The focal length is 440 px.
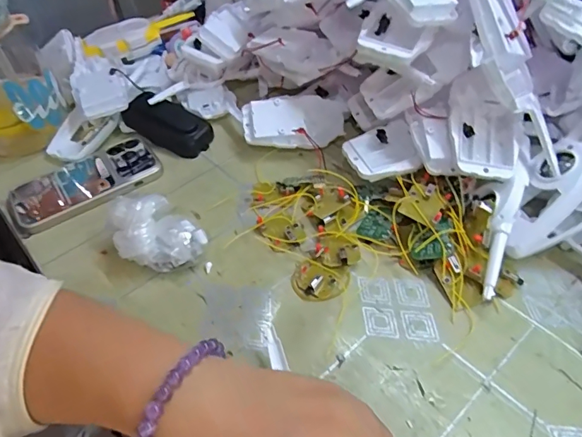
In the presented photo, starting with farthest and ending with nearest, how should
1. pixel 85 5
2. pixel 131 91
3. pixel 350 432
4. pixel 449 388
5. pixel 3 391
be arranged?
pixel 85 5
pixel 131 91
pixel 449 388
pixel 3 391
pixel 350 432

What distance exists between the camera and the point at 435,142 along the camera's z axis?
0.402 metres

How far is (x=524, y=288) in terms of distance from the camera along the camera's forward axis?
364 millimetres

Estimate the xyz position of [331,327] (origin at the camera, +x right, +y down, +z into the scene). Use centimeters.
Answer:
(3.2, 8.6, 34.9)

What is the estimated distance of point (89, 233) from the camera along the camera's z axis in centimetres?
43.2

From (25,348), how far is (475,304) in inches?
12.36

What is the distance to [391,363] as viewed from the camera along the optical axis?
32.8 cm

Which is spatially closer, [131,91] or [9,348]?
[9,348]

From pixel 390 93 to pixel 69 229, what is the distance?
0.345 metres

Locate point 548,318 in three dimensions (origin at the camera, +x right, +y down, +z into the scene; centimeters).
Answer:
(20.1, 7.8, 34.6)

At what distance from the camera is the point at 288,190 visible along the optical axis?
17.76 inches

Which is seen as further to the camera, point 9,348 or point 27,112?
point 27,112

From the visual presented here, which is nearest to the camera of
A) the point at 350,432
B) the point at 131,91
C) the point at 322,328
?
the point at 350,432

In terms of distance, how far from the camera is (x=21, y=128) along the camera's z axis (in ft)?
1.657

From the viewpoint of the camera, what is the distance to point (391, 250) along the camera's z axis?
0.391 metres

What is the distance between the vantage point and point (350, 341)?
0.340 m

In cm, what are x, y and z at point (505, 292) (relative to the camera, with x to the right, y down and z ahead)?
(17.4, 5.9, 35.8)

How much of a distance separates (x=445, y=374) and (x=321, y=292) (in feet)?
0.365

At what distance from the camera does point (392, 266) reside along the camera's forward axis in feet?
1.260

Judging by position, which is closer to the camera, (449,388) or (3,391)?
(3,391)

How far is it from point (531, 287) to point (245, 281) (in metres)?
0.238

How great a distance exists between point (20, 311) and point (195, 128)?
0.966 ft

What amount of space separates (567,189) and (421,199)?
0.112 m
